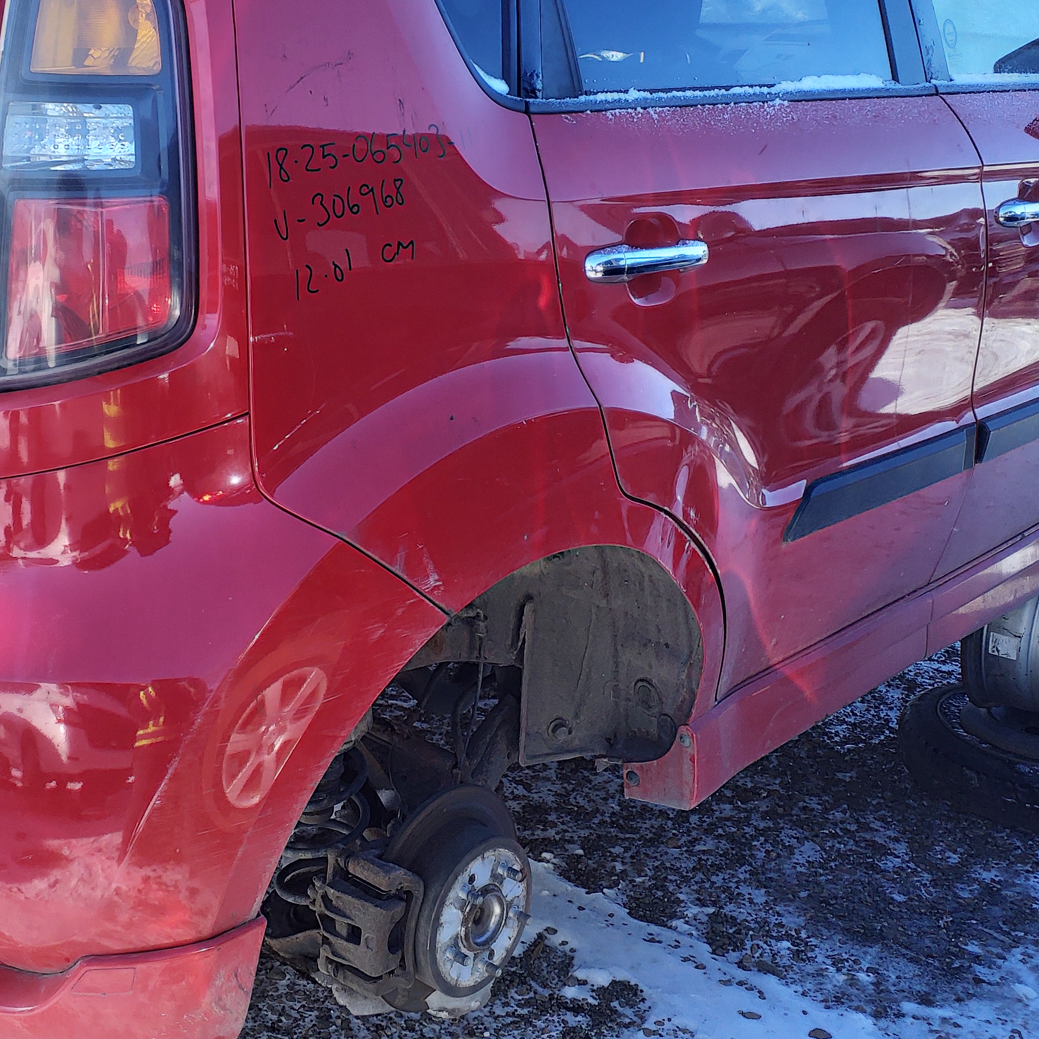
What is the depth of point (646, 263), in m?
1.630
